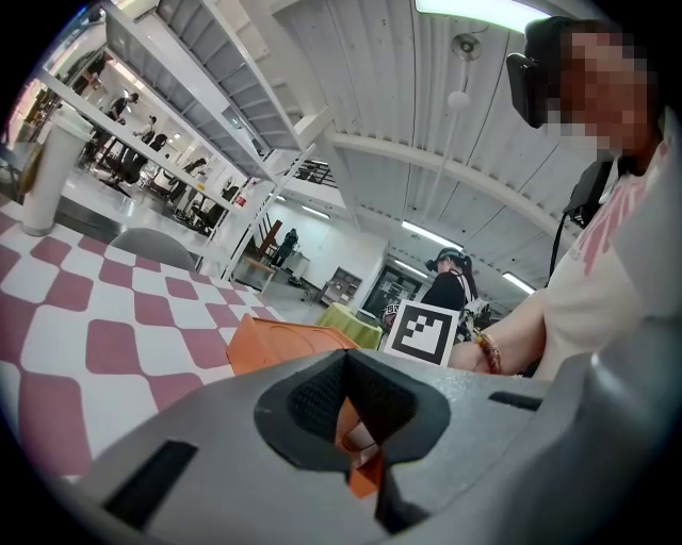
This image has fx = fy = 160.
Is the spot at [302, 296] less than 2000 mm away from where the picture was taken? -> no
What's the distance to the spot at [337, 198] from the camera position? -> That's 417.8 cm.
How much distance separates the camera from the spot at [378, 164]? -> Roughly 238.5 cm from the viewpoint.
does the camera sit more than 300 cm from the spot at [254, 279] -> no
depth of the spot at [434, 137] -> 143.7 cm from the camera.
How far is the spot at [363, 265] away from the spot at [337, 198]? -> Around 199.4 cm.
